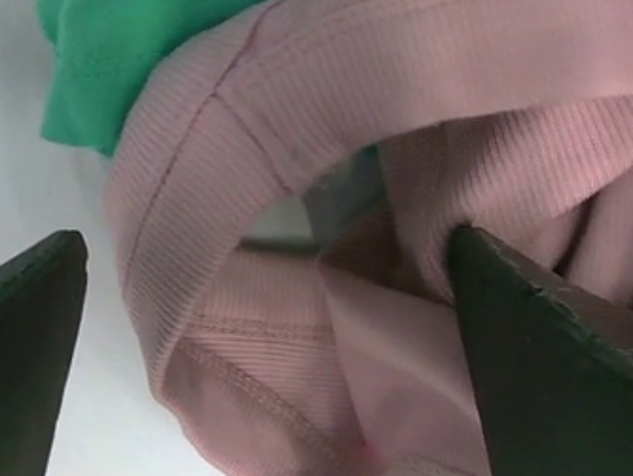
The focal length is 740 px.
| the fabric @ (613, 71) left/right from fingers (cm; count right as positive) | 5.8 |
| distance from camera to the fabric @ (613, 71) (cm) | 12.3 |
